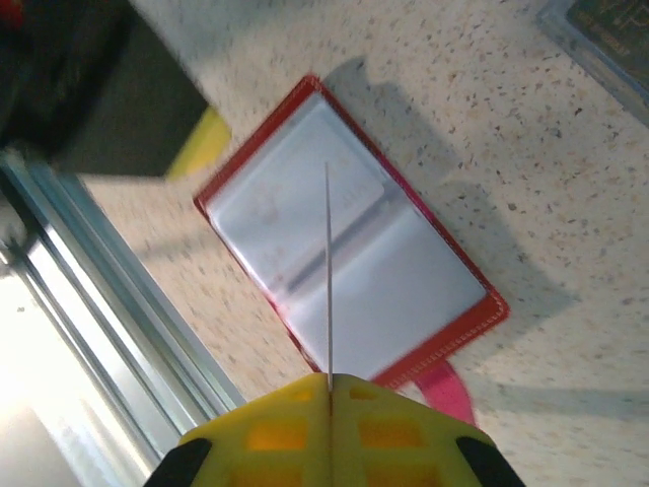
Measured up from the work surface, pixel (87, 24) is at 4.7 inches.
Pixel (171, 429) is 0.0 inches above the work surface.
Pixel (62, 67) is 4.8 inches above the work surface.
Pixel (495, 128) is 0.0 inches above the work surface.
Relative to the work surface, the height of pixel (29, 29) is 5.4 inches.
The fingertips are 4.7 inches off the work surface.
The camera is 8.0 inches above the work surface.
